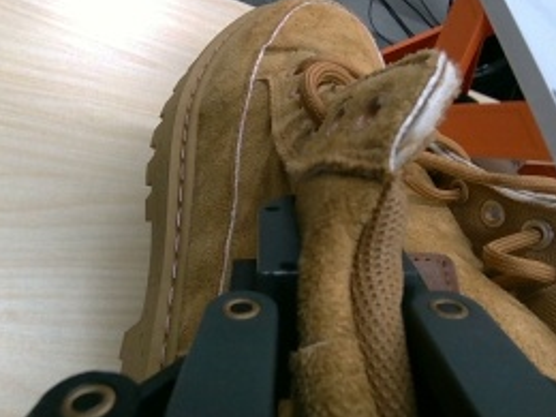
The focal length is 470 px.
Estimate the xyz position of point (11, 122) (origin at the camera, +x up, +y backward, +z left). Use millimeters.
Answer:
(51, -275, 159)

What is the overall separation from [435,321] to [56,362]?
21.7 cm

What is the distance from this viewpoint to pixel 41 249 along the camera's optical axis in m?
0.250

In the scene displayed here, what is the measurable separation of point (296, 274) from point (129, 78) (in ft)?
0.964

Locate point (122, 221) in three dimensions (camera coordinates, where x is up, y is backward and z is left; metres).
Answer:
(-0.008, -0.279, 0.093)

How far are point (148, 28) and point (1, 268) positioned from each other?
0.218 m

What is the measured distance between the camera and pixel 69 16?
332 millimetres

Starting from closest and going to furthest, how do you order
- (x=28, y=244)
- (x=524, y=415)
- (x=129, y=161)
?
(x=524, y=415), (x=28, y=244), (x=129, y=161)

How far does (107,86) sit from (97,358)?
7.18 inches

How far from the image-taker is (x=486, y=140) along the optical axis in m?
0.269

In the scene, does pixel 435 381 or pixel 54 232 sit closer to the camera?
pixel 435 381

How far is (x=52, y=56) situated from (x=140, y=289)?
0.171 meters

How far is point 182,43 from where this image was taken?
0.374m

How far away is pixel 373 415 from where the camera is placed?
0.067 meters

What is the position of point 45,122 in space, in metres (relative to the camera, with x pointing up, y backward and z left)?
(0.053, -0.285, 0.144)

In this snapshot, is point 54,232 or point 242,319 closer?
point 242,319

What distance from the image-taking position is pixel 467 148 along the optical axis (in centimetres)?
27.8

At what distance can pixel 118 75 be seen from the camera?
32.8 cm

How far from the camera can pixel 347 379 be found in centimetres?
6.8

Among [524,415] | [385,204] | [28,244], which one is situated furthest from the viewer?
[28,244]

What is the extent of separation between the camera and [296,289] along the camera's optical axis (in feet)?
0.268

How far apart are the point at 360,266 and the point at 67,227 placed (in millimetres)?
228

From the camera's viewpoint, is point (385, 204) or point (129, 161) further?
point (129, 161)
